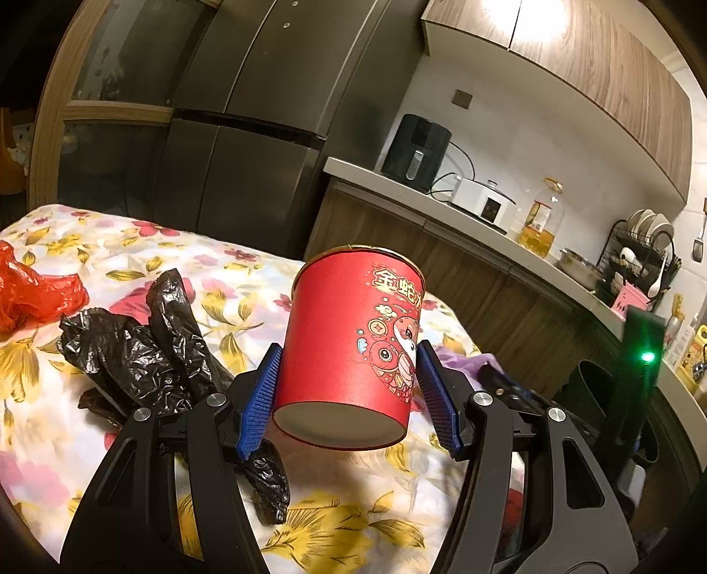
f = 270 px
From the viewpoint of this photo, the point at (152, 316) is 10.8 cm away.
A string stretched from the crumpled black plastic bag at (146, 349) to the red paper cup at (354, 345) would measure 9.7 cm.
The crumpled black plastic bag at (146, 349) lies at roughly 9.6 cm from the camera.
